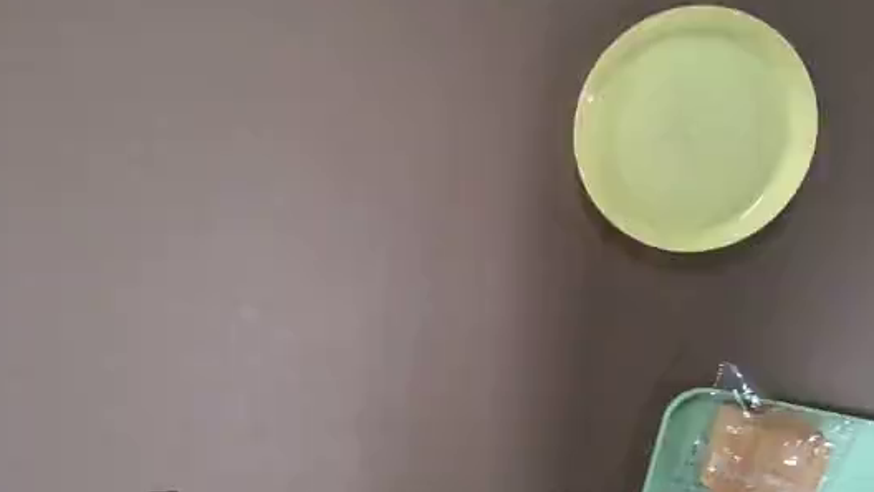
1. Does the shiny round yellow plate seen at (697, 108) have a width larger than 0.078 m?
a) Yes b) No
a)
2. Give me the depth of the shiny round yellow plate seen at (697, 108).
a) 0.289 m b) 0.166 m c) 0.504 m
c)
